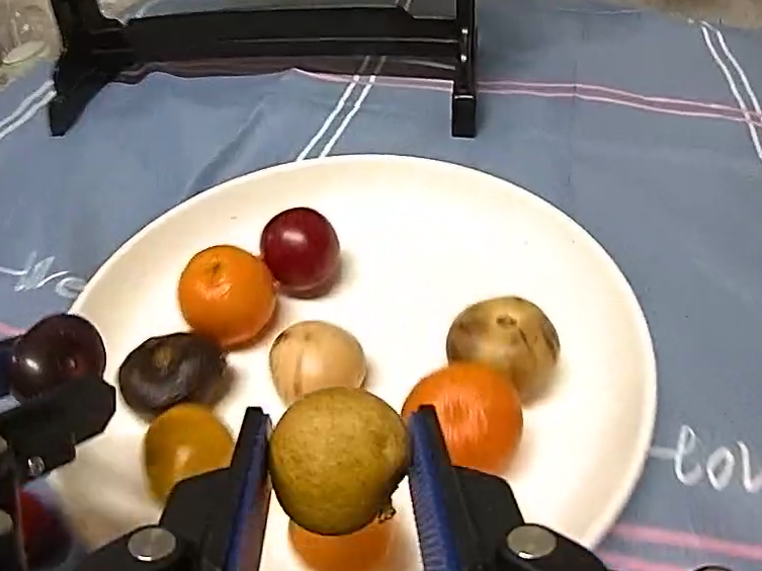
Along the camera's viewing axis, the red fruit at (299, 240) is two hundred eighty-eight millimetres out.
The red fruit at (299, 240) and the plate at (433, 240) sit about seventy-three millimetres from each other.
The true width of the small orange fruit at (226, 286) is forty-five millimetres.
